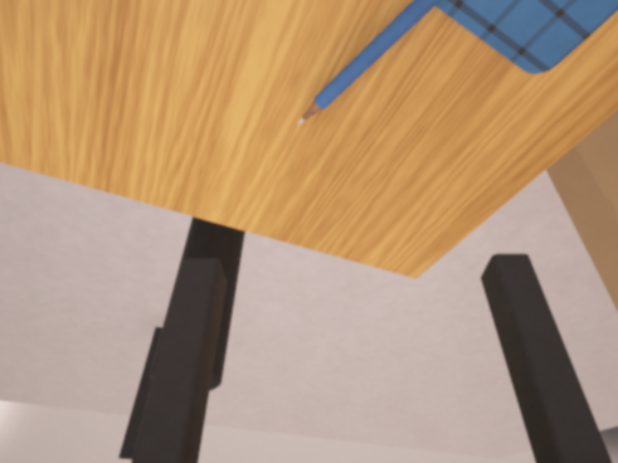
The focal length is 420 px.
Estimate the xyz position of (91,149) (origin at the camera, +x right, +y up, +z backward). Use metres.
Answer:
(-0.141, 0.053, -0.274)

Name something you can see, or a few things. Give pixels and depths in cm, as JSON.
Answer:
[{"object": "pen", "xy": [394, 32], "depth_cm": 19.9}]

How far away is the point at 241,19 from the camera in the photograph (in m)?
0.206

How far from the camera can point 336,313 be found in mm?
2353

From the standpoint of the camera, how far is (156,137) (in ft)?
0.871

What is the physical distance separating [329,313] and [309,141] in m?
2.158

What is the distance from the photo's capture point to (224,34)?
21.2 cm

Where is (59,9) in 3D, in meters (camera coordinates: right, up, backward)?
(-0.121, 0.108, -0.206)

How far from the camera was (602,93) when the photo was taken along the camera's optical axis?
0.231 meters

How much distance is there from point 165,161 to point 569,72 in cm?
24.9

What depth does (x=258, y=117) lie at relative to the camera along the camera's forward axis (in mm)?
251

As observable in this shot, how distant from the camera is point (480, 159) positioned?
0.891 ft

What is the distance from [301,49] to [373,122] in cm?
6.2

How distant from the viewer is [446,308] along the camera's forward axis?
7.503 feet
